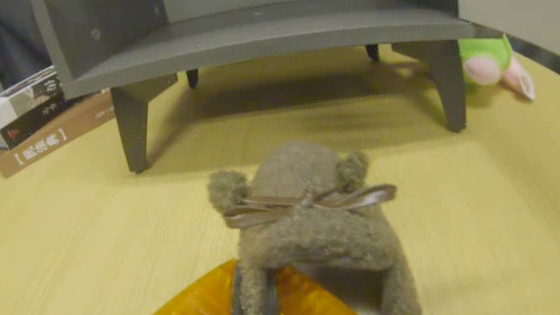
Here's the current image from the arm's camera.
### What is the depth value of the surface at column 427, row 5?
Roughly 0.263 metres

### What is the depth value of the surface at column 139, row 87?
Roughly 0.264 metres

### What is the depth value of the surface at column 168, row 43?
Roughly 0.248 metres

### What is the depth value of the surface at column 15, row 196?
Roughly 0.290 metres

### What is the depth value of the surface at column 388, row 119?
Roughly 0.309 metres

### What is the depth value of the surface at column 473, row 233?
Roughly 0.176 metres

